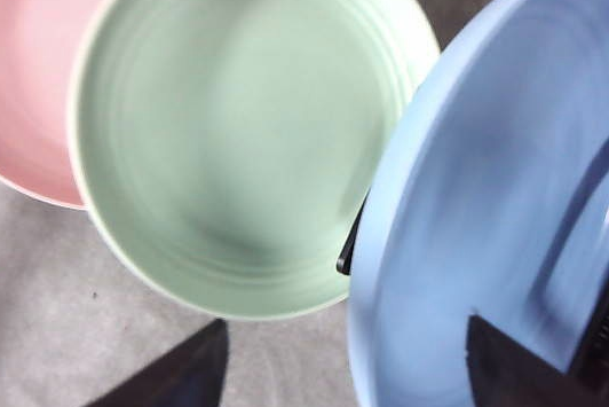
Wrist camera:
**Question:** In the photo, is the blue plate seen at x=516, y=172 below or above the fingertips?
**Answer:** above

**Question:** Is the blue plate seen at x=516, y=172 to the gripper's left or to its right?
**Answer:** right

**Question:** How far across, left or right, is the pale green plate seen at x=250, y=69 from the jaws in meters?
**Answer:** 0.048 left

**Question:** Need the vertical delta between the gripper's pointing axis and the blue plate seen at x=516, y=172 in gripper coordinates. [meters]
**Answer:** 0.011 up

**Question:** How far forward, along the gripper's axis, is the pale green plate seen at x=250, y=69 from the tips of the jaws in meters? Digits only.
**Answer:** 0.165

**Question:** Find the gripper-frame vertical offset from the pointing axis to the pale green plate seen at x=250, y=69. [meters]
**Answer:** 0.044 up

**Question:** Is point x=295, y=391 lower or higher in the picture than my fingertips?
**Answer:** lower

